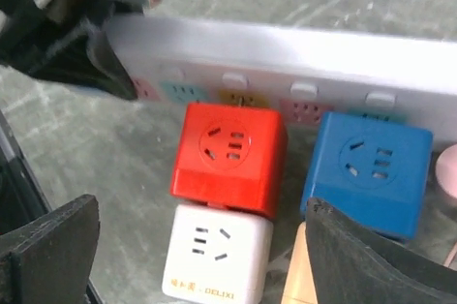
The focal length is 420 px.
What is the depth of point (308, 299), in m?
0.221
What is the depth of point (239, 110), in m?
0.252
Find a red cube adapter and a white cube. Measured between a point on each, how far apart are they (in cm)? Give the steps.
Red cube adapter: pixel (228, 173), depth ≈ 24.4 cm
White cube: pixel (222, 239), depth ≈ 25.0 cm
Gap in the image plane ≈ 4.0 cm
Depth gap = 25.0 − 24.4 = 0.6 cm
Distance = √(gap in the image plane² + depth gap²) = √(4.0² + 0.6²) = 4.0 cm
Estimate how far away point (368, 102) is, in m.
0.231
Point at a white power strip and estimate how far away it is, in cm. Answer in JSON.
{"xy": [436, 84], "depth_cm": 20.7}
